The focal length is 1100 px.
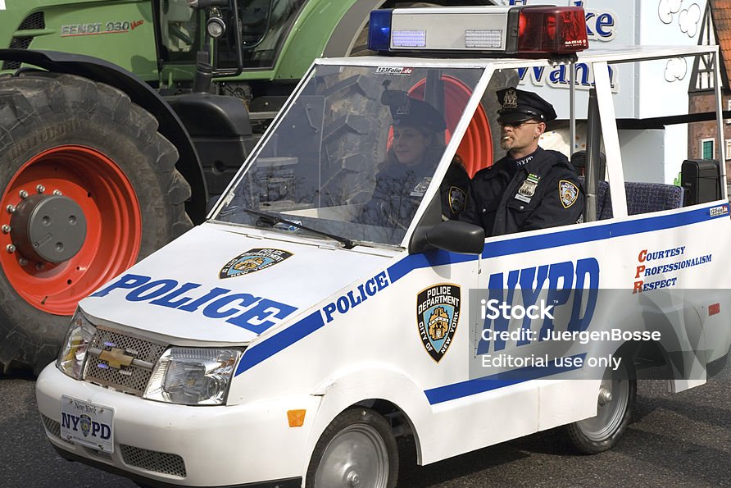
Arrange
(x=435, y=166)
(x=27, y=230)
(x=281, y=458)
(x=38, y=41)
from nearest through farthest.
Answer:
1. (x=281, y=458)
2. (x=435, y=166)
3. (x=27, y=230)
4. (x=38, y=41)

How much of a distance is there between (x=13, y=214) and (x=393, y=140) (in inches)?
107

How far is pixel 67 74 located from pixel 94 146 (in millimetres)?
508

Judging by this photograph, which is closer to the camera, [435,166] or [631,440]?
[435,166]

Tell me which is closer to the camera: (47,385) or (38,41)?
(47,385)

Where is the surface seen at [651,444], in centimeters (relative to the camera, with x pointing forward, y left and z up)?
(527, -137, -96)

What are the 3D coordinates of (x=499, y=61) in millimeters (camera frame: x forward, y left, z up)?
(4624, -564, 769)

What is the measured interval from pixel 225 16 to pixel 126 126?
66.1 inches

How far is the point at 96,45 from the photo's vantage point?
25.4 ft

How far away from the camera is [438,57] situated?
502 centimetres

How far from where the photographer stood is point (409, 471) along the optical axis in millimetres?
4961

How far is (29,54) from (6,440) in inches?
91.3

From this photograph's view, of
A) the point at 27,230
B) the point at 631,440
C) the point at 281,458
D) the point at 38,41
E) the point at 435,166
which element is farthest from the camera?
the point at 38,41

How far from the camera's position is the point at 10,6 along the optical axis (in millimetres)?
7288

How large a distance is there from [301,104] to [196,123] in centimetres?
242

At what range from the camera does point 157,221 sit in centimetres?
683

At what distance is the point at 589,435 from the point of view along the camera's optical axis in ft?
16.6

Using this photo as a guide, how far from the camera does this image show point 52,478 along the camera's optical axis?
4.93 meters

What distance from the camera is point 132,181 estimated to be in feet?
22.1

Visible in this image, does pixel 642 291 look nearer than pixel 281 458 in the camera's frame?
No

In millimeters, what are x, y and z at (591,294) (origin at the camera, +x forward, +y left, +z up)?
(4795, -986, -218)

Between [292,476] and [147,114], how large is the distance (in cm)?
355

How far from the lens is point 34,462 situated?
513 cm
